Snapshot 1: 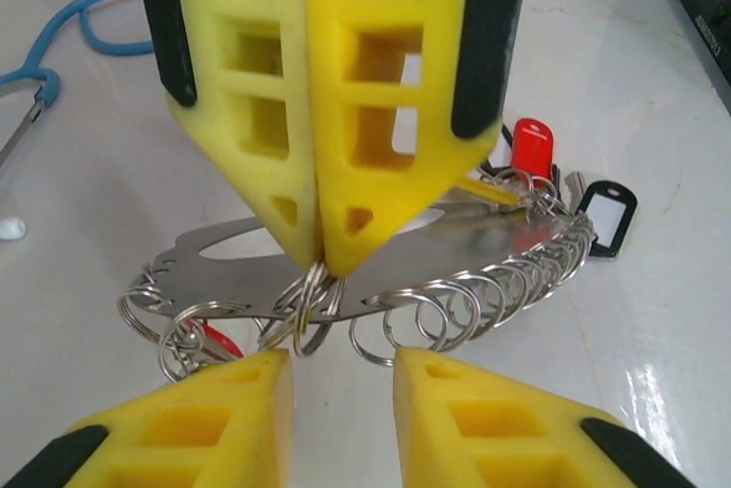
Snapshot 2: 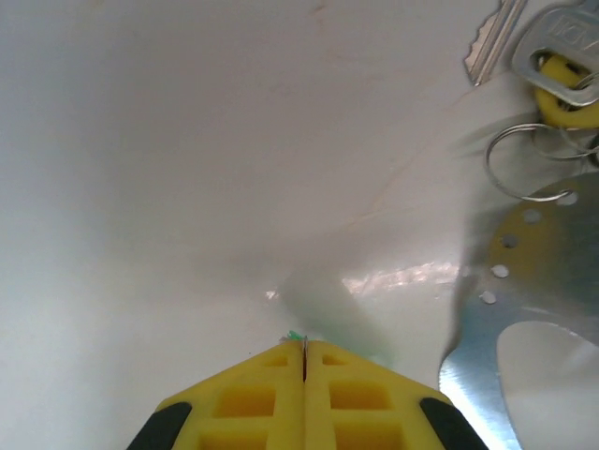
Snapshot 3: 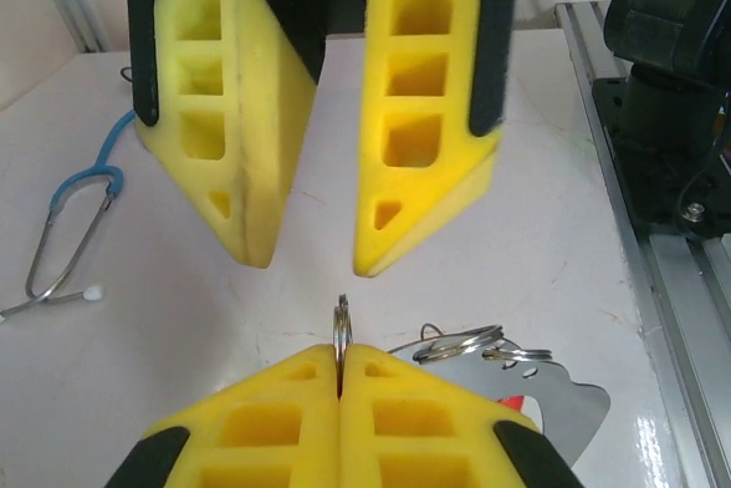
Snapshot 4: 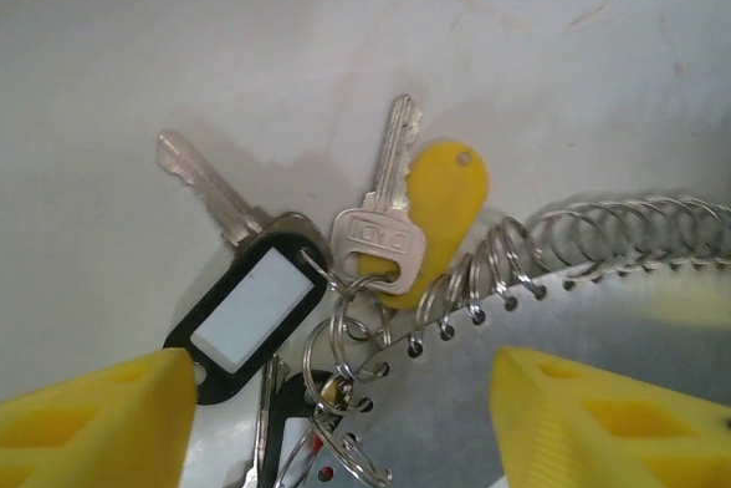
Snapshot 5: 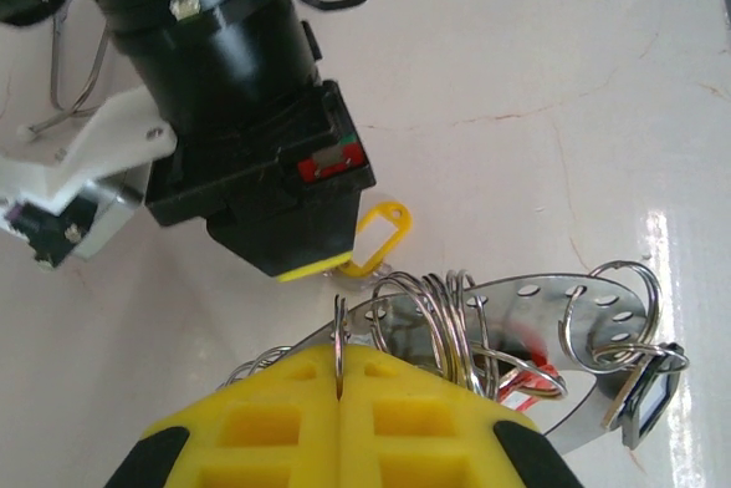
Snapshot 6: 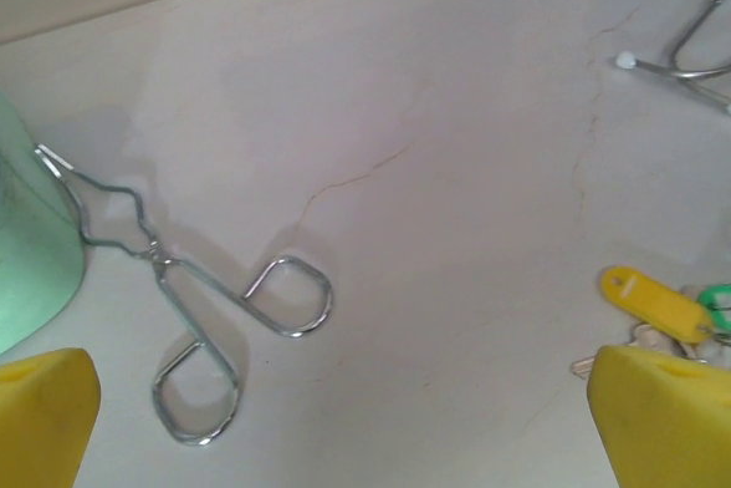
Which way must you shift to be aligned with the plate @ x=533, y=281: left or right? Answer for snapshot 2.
Right

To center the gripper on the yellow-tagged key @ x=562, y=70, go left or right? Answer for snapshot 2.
Right

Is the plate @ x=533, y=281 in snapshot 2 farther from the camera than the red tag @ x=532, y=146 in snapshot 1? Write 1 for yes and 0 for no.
0

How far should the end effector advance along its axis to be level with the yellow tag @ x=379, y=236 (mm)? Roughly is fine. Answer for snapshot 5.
149 millimetres

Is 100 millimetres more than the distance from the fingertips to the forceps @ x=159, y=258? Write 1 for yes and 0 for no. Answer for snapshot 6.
0

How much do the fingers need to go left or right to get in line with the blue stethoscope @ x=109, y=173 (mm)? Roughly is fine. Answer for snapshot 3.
225 millimetres left

